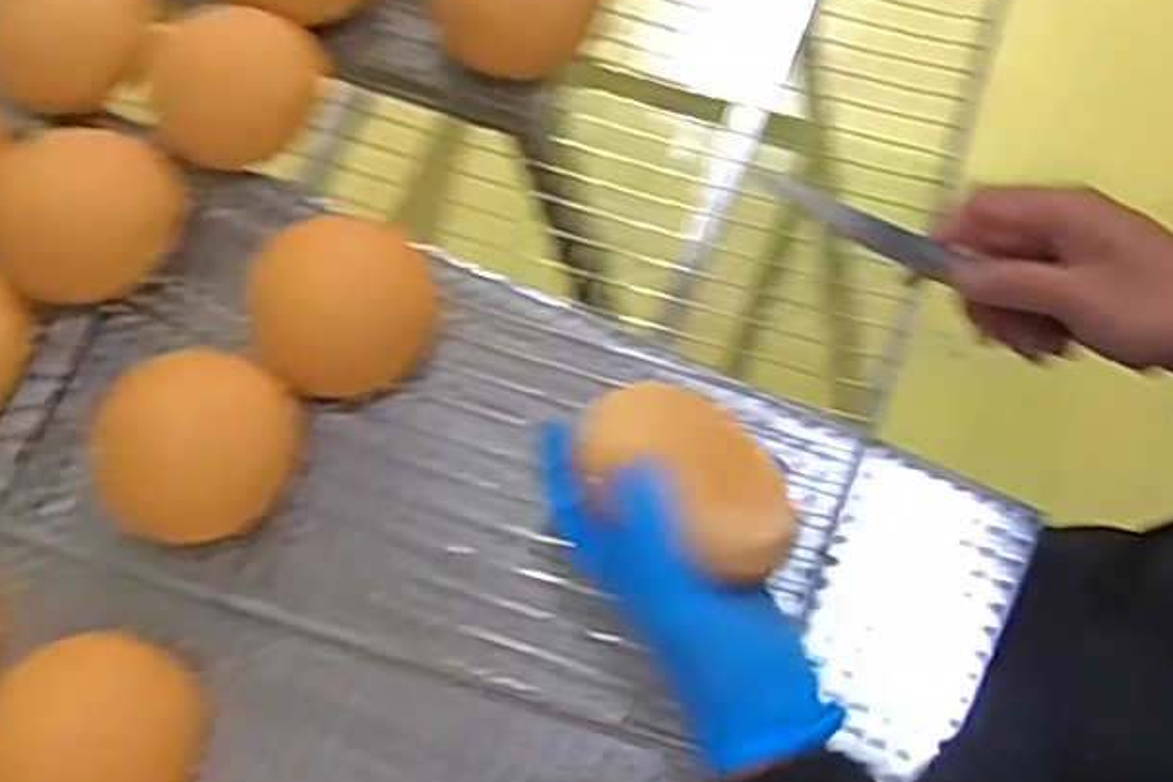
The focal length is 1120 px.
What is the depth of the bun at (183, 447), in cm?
59.1
